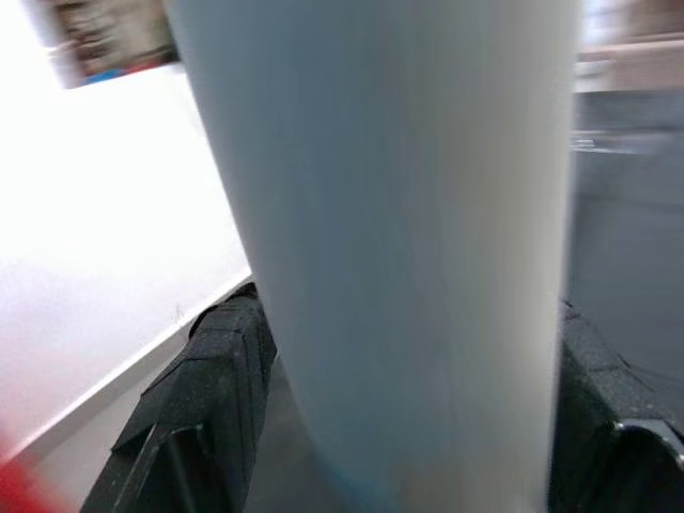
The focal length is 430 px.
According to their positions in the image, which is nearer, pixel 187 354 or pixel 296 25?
pixel 296 25

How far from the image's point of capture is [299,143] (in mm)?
53

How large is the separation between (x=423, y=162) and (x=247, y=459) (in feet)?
0.186

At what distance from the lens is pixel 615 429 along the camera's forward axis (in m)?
0.058

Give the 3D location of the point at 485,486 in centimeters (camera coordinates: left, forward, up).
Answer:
(-2.1, 6.1, -3.3)

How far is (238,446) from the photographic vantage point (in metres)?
0.069

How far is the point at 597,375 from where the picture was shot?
64 mm

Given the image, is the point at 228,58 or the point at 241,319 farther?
the point at 241,319

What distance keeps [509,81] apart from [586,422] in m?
0.049

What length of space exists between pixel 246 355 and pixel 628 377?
60mm

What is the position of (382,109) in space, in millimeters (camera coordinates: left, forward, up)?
(-4, 47, 16)

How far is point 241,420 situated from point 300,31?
0.189ft

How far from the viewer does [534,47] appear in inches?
1.95

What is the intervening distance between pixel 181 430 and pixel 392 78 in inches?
2.09

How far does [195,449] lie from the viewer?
0.198 feet

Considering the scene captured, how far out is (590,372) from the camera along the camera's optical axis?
65mm

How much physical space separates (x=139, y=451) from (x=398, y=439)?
0.036m

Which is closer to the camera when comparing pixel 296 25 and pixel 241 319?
pixel 296 25

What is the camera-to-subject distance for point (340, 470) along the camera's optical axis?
7.1 cm

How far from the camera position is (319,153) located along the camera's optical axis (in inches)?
2.03

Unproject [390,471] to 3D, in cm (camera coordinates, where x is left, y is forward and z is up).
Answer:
(-0.7, 6.4, -3.2)
